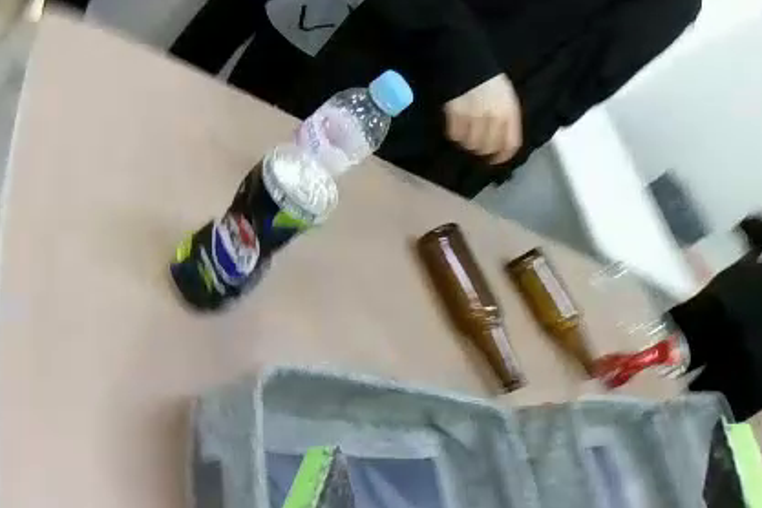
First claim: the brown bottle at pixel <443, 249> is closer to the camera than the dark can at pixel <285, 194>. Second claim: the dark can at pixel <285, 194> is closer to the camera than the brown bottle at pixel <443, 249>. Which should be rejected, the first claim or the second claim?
the first claim
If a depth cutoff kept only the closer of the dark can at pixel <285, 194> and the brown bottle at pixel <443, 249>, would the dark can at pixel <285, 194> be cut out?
no
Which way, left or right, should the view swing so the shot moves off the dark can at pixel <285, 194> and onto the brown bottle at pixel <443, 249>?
right
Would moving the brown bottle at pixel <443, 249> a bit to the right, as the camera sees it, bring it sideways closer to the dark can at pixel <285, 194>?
no
